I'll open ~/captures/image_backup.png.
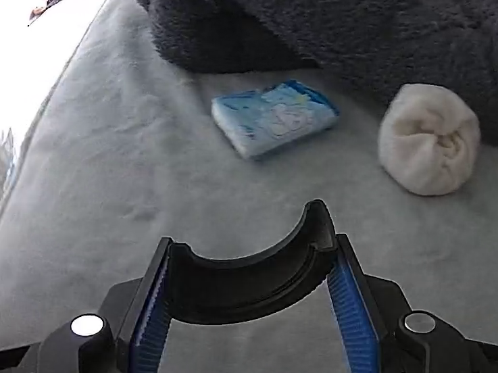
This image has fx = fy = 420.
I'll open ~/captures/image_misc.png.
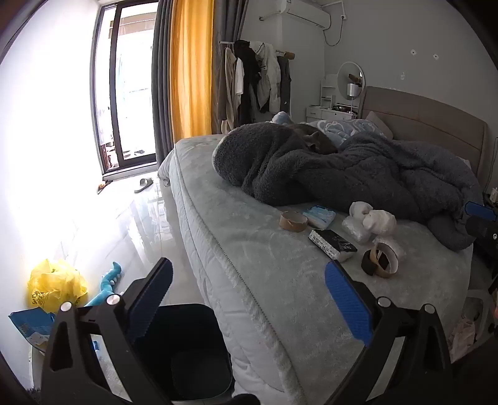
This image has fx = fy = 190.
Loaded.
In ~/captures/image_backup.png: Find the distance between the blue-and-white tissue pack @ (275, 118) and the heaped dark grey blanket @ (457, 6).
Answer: about 15.5 centimetres
